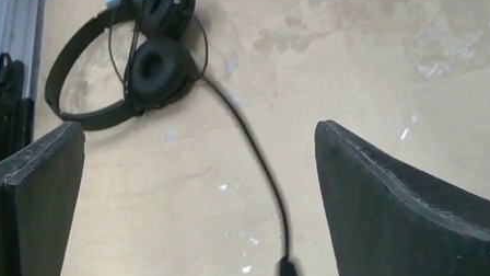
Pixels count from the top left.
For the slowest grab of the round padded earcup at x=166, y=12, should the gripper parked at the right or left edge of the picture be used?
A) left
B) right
B
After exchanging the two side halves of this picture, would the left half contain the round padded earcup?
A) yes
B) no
B
